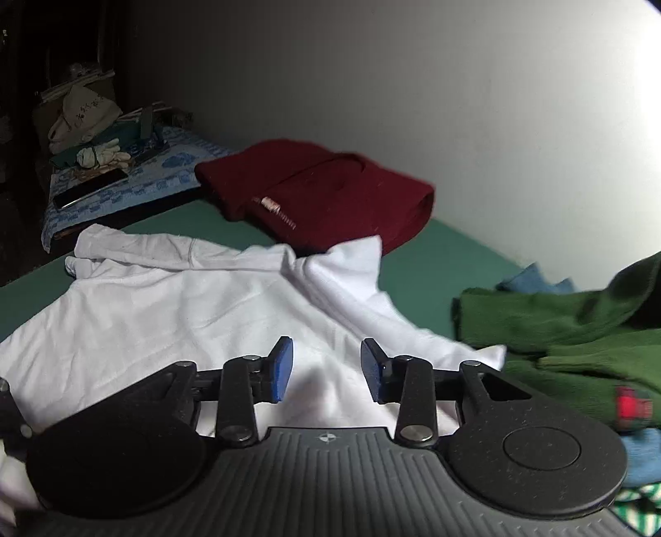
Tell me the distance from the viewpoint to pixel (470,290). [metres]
about 0.280 meters
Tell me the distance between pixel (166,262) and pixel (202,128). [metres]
about 0.676 meters
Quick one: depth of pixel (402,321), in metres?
about 0.231 meters
